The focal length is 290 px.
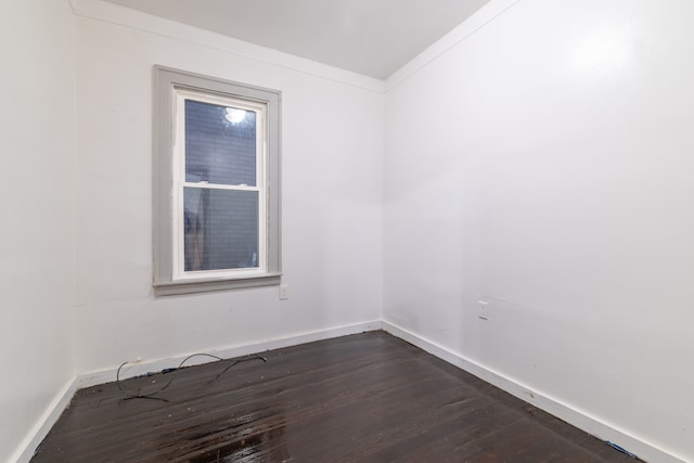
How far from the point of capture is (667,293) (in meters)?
1.31

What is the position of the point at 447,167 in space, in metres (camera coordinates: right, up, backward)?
(0.82, 0.52, -2.40)

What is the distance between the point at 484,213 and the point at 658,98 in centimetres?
100

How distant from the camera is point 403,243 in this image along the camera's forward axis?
2.88m

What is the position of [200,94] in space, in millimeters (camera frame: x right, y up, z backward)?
(-1191, 1108, -2383)

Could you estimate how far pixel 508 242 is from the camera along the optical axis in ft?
6.40

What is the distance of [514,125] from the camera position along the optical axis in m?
1.92

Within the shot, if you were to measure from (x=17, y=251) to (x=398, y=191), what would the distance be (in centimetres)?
262

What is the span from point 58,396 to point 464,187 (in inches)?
116

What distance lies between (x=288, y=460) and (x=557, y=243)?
1.82 m

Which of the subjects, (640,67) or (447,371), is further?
(447,371)

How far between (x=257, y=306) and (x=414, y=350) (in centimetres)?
144

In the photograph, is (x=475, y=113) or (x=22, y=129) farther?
(x=475, y=113)

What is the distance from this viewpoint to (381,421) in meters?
1.65

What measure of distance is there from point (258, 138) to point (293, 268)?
1.21 m

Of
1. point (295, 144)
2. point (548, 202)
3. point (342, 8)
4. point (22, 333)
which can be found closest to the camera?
point (22, 333)

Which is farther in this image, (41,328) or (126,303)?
(126,303)

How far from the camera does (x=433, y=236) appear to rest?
8.30ft

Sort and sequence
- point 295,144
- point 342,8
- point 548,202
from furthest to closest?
point 295,144 > point 342,8 > point 548,202

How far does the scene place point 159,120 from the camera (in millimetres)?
2189

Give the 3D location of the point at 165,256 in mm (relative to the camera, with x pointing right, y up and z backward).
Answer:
(-1369, -188, -2215)

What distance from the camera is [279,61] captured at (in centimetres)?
262

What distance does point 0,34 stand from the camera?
119 cm
